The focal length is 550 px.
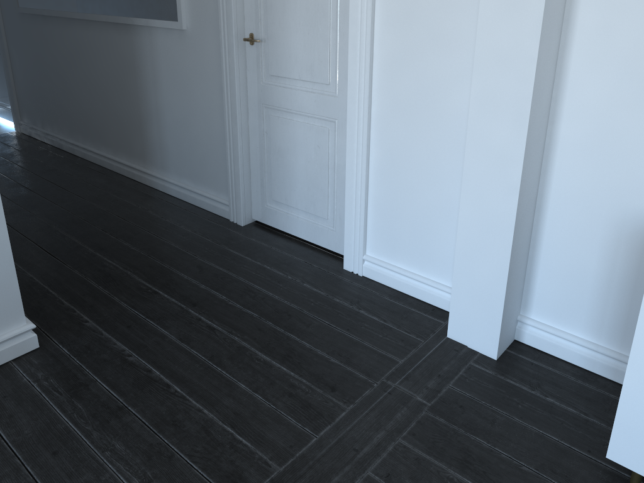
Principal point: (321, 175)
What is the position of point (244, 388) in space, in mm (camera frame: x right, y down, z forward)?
(-289, 798, 2077)

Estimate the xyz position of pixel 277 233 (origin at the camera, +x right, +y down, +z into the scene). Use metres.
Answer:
(-0.27, 0.35, 3.32)

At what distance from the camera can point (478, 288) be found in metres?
2.20

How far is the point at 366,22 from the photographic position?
7.99 feet

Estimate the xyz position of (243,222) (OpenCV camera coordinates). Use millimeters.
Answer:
(-486, 288, 3409)

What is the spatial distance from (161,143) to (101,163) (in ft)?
3.00

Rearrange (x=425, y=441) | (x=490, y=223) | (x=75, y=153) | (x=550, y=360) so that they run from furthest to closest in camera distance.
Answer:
1. (x=75, y=153)
2. (x=550, y=360)
3. (x=490, y=223)
4. (x=425, y=441)

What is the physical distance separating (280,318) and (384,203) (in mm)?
725

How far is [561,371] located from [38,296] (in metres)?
2.36

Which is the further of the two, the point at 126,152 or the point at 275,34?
the point at 126,152

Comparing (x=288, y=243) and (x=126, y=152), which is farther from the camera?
(x=126, y=152)

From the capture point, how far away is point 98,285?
2748 mm

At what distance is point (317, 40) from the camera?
2.75 meters

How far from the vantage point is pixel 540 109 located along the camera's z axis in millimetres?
1961

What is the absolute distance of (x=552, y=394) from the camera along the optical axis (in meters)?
2.05

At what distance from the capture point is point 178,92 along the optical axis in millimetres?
3548

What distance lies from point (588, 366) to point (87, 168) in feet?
12.4

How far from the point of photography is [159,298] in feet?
8.68

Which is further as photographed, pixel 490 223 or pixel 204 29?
pixel 204 29

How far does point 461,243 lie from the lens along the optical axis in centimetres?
220

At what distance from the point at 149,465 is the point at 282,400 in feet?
1.61

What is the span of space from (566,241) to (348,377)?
99 centimetres

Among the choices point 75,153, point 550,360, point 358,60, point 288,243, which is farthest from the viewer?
point 75,153
